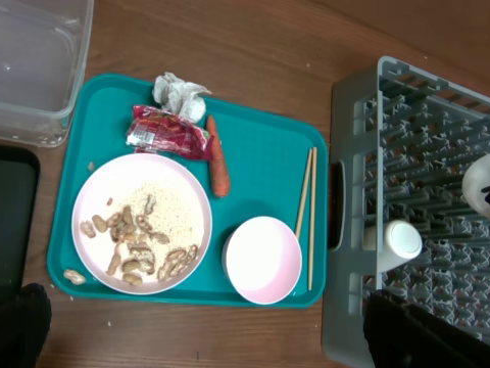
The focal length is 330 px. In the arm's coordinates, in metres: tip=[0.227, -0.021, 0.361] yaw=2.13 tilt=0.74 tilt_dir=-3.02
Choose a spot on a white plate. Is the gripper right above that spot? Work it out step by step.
White plate: pixel (131, 170)
Spot straight below the gripper: (105, 262)
Offset right in the image ≈ 0.025 m
Offset up in the image ≈ 0.123 m
Image right, in the arm's axes = (cos(yaw), sin(yaw)) = (cos(2.13), sin(2.13)) = (-0.531, 0.848)
Image up, in the arm's axes = (-sin(yaw), cos(yaw)) = (-0.848, -0.531)
Move = offset right · image right + offset up · image up = 0.025 · (-0.531, 0.848) + 0.123 · (-0.848, -0.531) = (-0.118, -0.044) m
Target = tip + move = (0.227, -0.021) + (-0.118, -0.044) = (0.109, -0.065) m
Length of the move = √((-0.118)² + (-0.044)²) = 0.126 m
Lined up (within 0.02 m)? 0.126 ≥ 0.02, so no
